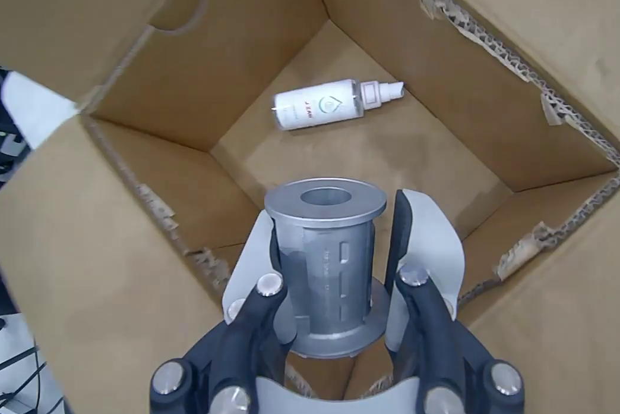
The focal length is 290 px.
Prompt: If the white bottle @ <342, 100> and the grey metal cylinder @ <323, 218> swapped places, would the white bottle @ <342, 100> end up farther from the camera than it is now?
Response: no

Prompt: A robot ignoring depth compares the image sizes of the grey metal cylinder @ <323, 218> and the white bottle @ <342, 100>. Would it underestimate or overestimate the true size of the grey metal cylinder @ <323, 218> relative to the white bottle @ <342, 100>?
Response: overestimate

